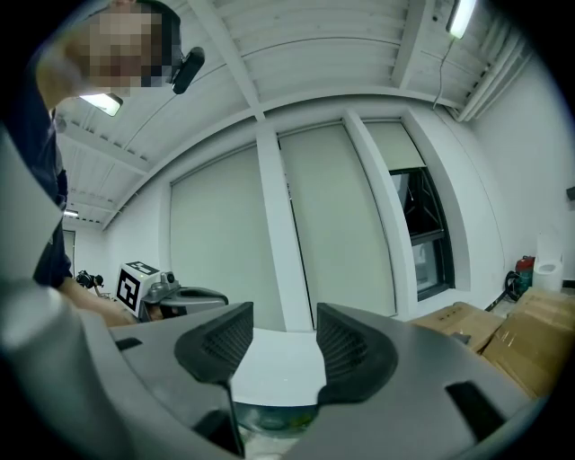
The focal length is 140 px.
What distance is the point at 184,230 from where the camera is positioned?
140.2cm

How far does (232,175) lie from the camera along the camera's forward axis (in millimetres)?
1353

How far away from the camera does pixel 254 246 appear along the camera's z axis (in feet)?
3.943

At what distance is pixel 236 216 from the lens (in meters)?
1.275

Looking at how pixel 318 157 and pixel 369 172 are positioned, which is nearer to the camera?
pixel 369 172

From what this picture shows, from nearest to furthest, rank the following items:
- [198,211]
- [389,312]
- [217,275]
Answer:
1. [389,312]
2. [217,275]
3. [198,211]

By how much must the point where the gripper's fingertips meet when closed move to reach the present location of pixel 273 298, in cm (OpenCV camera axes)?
(-12.5, 52.8, 100.4)

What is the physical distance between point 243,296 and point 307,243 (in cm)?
76.0

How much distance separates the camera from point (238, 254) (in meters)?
1.222

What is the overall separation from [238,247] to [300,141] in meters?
1.251

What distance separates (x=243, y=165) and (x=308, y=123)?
84.2 centimetres

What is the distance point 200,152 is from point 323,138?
1401 mm

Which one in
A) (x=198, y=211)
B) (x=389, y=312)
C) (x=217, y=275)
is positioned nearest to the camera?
(x=389, y=312)

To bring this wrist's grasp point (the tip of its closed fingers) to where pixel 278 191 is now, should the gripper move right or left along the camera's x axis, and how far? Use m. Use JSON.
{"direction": "left", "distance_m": 0.082}

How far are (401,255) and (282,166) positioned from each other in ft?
4.028

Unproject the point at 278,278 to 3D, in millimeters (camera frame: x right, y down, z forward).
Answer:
(-75, 360, 1008)

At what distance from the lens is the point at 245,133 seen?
3.973 feet

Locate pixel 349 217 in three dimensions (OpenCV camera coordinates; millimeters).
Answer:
(523, -121, 1102)

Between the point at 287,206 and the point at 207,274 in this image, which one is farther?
the point at 207,274

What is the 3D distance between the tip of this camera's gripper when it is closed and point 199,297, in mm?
163

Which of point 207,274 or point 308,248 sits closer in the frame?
point 308,248

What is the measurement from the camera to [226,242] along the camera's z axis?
1.262 m

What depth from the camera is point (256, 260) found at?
3.876 feet

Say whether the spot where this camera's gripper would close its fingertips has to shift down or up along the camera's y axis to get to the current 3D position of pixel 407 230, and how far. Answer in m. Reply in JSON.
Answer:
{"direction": "up", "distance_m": 0.065}

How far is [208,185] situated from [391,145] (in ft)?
6.792

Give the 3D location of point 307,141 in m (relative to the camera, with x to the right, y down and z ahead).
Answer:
(0.198, -0.946, 1.259)

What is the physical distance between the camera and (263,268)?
1.161 metres
